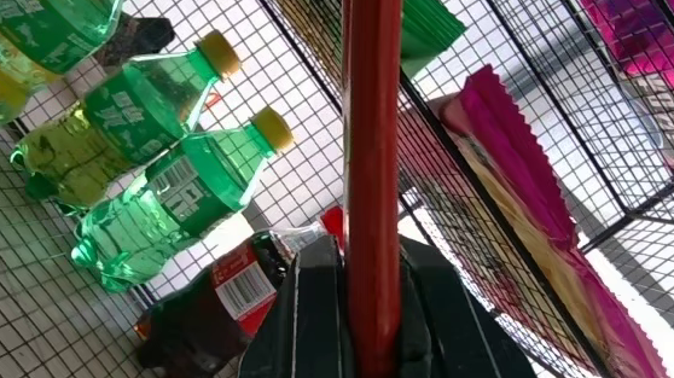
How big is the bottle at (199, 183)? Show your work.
Actual size ≈ 15.8 cm
Opposite edges: (91, 267), (283, 120)
Size in pixels = sqrt((283 - 91)^2 + (267 - 120)^2) = 242 px
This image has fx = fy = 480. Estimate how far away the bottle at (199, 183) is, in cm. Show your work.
Distance = focal length * actual size / size in pixels = 480 * 15.8 / 242 = 31.3 cm
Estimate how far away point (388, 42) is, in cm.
6.6
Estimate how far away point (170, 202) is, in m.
0.29
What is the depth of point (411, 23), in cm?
15.8
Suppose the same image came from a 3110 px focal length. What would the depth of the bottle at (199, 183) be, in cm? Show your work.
Distance = focal length * actual size / size in pixels = 3110 * 15.8 / 242 = 203.0 cm
